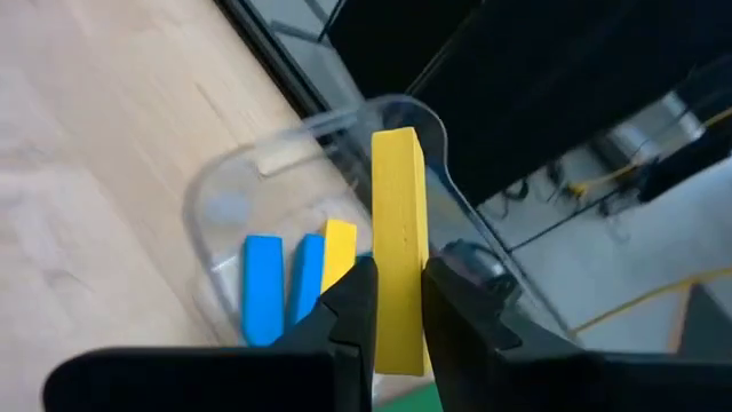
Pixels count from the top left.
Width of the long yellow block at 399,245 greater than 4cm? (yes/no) no
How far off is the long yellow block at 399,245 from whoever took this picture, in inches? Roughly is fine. 4in
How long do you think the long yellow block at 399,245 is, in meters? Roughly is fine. 0.08m
